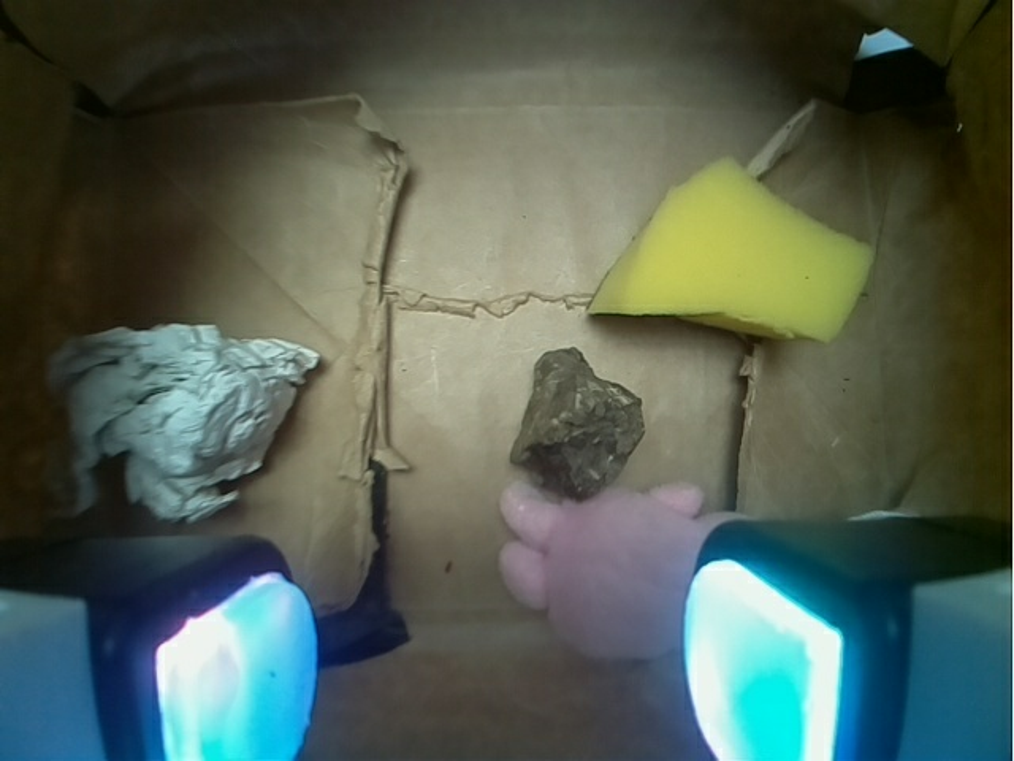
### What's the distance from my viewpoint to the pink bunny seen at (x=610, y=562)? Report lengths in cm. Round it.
about 12 cm

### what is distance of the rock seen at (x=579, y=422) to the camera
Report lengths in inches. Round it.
about 5 in

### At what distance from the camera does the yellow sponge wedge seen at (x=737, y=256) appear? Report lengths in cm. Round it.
about 12 cm

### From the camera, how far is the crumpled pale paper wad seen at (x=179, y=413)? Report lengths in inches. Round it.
about 4 in

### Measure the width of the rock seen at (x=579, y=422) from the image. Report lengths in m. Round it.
about 0.03 m

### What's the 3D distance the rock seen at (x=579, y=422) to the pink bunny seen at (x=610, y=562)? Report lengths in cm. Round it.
about 3 cm

